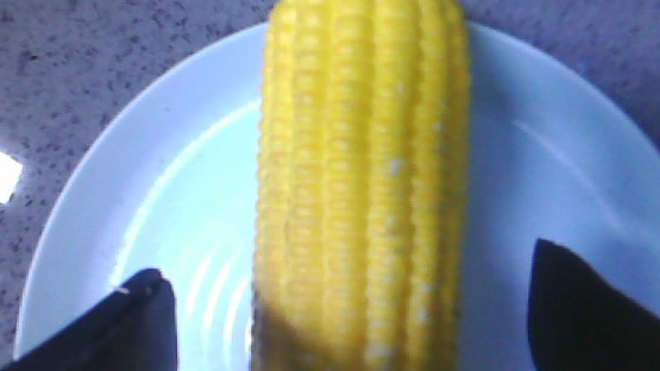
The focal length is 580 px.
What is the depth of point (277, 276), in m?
0.124
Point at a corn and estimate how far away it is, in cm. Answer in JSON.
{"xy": [365, 94], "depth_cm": 12.0}
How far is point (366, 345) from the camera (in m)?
0.116
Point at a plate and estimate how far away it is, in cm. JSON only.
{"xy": [159, 195], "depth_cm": 18.2}
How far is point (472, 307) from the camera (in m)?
0.158
